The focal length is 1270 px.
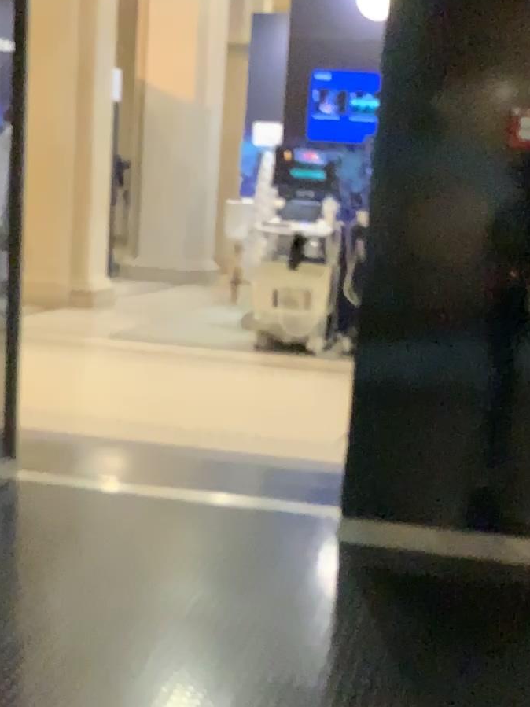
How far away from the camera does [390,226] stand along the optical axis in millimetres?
4350

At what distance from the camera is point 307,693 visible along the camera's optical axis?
3.23m

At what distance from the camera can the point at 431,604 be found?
3.94 metres

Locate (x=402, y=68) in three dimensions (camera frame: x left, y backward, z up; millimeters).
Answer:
(-457, -4324, 948)

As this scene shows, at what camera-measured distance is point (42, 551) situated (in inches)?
163

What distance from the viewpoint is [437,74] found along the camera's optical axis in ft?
14.0

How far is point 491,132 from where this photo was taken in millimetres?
4253

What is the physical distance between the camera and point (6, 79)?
495 cm

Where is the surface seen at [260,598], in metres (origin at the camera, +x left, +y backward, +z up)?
(0.01, -3.85, -0.75)

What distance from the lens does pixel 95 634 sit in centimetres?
351

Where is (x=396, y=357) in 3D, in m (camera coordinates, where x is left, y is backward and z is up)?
(-0.45, -4.34, -0.01)

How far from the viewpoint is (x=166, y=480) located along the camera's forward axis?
4.96m
